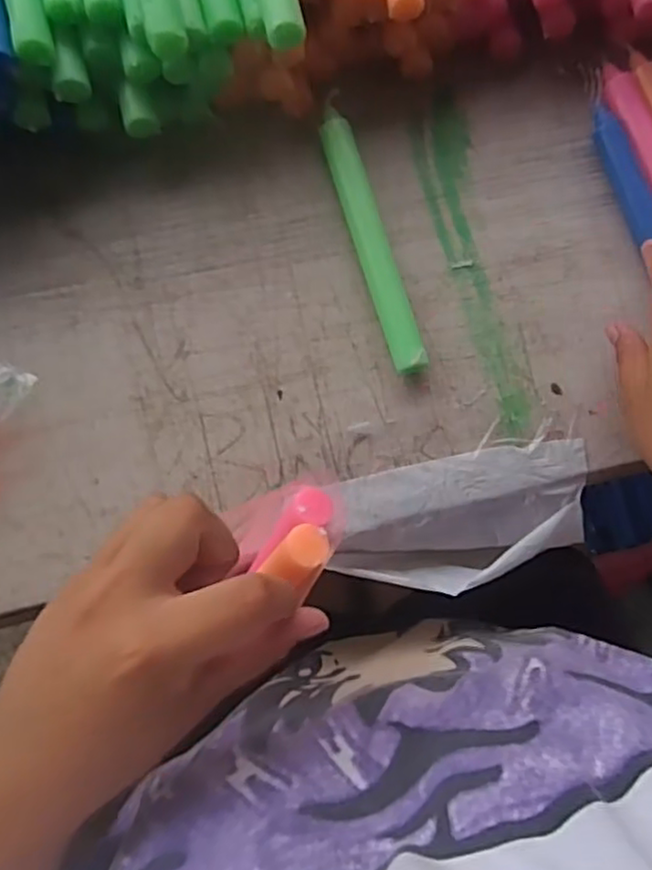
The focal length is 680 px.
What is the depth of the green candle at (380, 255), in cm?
39.7
